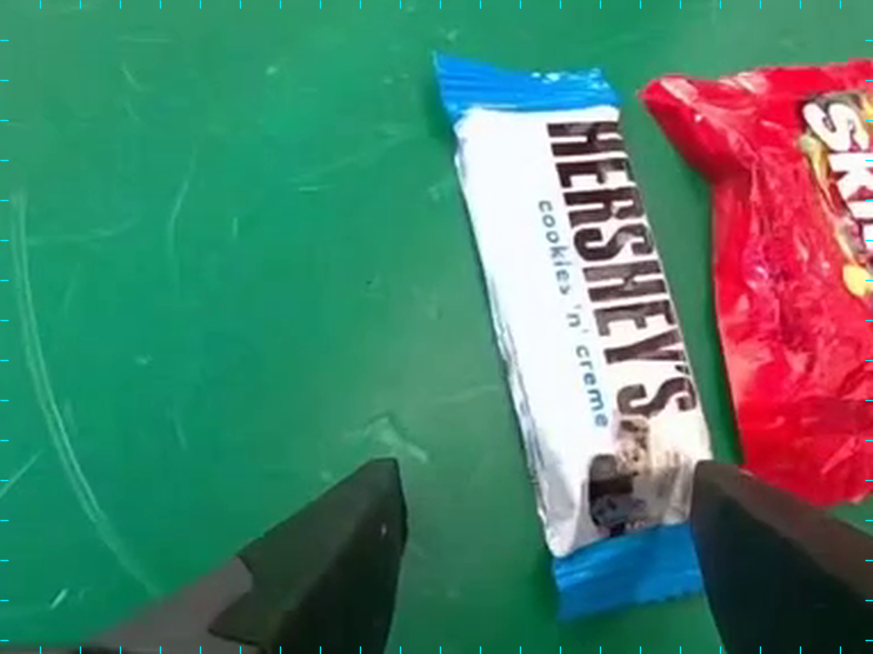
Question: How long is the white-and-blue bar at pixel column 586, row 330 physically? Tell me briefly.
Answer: Approximately 3.5 inches.

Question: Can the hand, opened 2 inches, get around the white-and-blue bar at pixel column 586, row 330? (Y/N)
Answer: Y

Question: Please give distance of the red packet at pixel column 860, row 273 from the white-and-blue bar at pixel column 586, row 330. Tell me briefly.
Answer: approx 2.0 inches

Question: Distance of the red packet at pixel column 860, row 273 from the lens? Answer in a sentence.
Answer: It's 4.9 inches away.

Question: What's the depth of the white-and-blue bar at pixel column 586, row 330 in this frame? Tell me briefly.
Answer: 4.4 inches.

